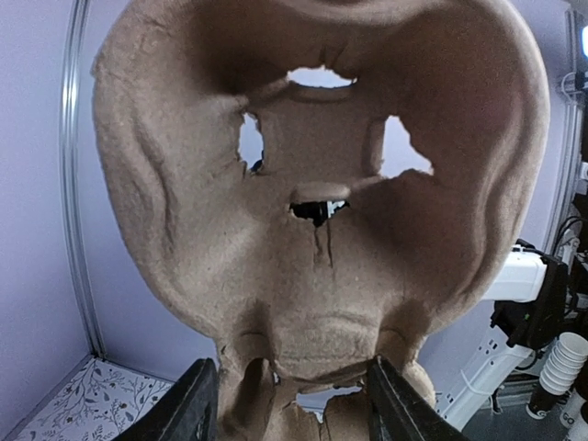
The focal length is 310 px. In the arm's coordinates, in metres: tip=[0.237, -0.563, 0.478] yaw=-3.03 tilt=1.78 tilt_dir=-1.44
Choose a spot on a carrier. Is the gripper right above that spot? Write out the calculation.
Carrier: pixel (312, 248)
Spot straight below the gripper: (292, 374)
Gap right in the image ≈ 0.002 m
Gap up in the image ≈ 0.011 m
Image right, in the arm's axes = (cos(yaw), sin(yaw)) = (cos(-3.03), sin(-3.03)) = (-0.994, -0.111)
Image up, in the arm's axes = (-sin(yaw), cos(yaw)) = (0.111, -0.994)
Move = gap right × image right + gap up × image up = 0.002 × (-0.994, -0.111) + 0.011 × (0.111, -0.994) = (-0.001, -0.011) m
New position = tip + move = (0.237, -0.563) + (-0.001, -0.011) = (0.236, -0.574) m
Distance to move = √((-0.001)² + (-0.011)²) = 0.011 m
Lined up (within 0.02 m)? 0.011 < 0.02, so yes
